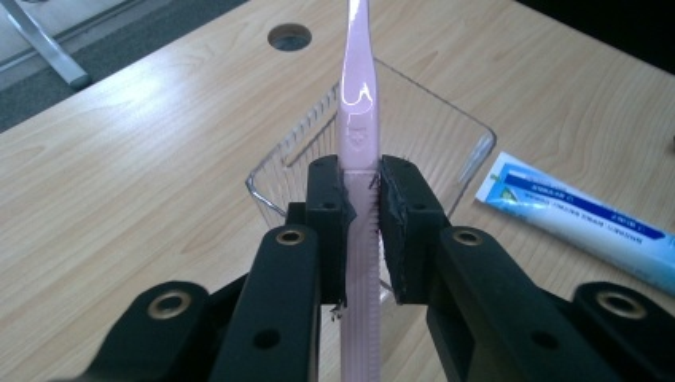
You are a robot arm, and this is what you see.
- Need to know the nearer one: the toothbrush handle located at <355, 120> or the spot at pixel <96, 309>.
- The toothbrush handle located at <355, 120>
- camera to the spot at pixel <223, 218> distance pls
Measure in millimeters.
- Approx. 275 millimetres
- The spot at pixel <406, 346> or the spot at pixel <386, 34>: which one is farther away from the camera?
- The spot at pixel <386, 34>
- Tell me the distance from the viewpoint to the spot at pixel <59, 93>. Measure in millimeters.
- Approx. 1119 millimetres
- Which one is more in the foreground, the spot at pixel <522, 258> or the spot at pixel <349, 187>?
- The spot at pixel <349, 187>
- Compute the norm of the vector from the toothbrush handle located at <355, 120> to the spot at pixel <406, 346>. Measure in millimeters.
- Approx. 189 millimetres
